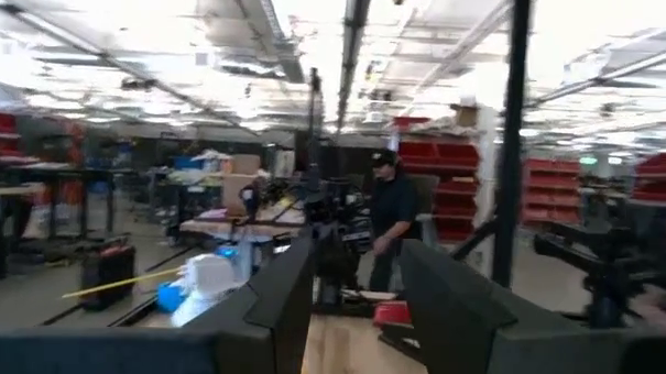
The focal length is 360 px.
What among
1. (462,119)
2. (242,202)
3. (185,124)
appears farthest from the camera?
(185,124)

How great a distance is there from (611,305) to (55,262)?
161.97 inches

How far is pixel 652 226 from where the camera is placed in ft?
2.22

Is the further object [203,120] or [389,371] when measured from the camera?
[203,120]

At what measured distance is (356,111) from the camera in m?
4.66

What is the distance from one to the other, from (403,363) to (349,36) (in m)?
2.72

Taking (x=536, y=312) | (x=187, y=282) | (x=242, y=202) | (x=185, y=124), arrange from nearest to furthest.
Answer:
(x=536, y=312) → (x=187, y=282) → (x=242, y=202) → (x=185, y=124)

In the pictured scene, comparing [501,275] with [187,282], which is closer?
[187,282]

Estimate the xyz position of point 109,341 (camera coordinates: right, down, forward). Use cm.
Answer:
(-2.2, 1.5, 3.5)

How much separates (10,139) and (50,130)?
0.33 meters

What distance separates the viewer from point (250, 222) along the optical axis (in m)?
2.20

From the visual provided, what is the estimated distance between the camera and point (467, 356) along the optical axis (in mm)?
66

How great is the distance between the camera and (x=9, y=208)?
3107mm

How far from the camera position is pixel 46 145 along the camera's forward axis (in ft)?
11.67

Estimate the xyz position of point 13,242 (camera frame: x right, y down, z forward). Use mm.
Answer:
(-2884, 502, 3146)

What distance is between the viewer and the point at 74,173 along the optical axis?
12.067 feet

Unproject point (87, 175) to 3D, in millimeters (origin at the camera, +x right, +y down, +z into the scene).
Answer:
(-2665, -125, 3814)

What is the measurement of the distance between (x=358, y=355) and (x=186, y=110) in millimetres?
4749

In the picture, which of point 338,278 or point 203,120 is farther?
point 203,120

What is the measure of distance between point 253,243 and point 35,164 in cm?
267.1

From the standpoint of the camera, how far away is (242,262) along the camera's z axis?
225.6cm

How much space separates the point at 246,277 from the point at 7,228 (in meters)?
2.45

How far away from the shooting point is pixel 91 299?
2.40 m
